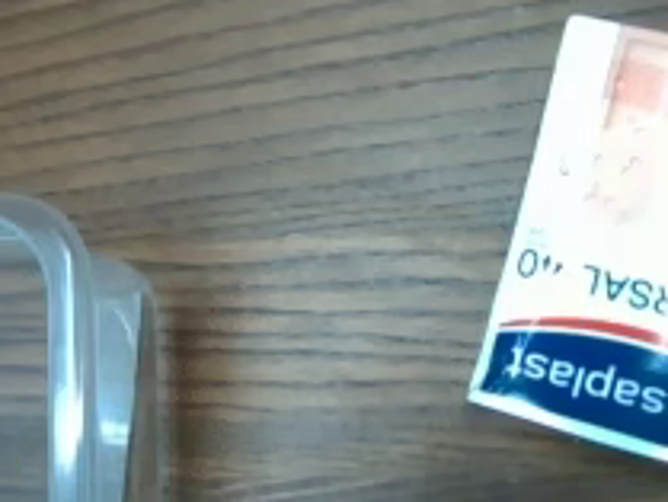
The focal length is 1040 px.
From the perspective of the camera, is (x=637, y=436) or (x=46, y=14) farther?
(x=46, y=14)

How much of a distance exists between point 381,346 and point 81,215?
0.344ft

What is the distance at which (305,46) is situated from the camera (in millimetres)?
325

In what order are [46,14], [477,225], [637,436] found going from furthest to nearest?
[46,14] → [477,225] → [637,436]

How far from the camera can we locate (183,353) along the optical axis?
323 mm

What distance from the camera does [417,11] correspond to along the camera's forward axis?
1.053ft

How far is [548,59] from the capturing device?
315 millimetres

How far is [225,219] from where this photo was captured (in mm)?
324

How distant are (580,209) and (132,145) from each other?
0.142m

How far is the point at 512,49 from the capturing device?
316mm

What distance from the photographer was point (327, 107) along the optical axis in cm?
32.3

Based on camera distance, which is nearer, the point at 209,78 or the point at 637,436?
the point at 637,436

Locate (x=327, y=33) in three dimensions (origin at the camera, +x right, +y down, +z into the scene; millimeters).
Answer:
(-3, -68, 324)

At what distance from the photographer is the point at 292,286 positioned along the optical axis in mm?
320

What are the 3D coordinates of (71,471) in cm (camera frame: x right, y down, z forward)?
(-5.8, 4.8, 22.5)

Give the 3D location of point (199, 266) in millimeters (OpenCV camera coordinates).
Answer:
(-43, 5, 324)

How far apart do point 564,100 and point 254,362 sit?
121mm

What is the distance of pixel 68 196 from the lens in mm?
332

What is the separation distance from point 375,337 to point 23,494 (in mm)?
123

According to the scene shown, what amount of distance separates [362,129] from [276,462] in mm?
105

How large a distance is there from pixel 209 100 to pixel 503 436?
137mm

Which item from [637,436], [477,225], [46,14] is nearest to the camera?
[637,436]
